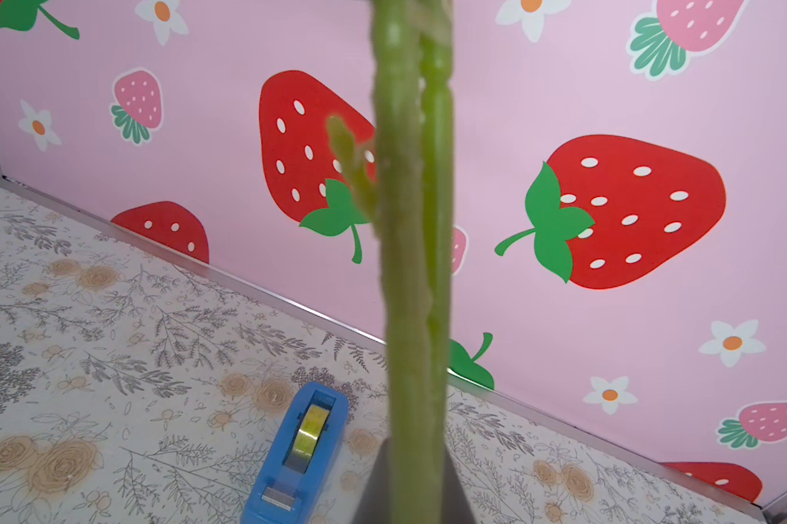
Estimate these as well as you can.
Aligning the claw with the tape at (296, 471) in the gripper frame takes 10.4 cm to the left and 24.0 cm down.
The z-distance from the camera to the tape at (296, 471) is 34.8 cm.
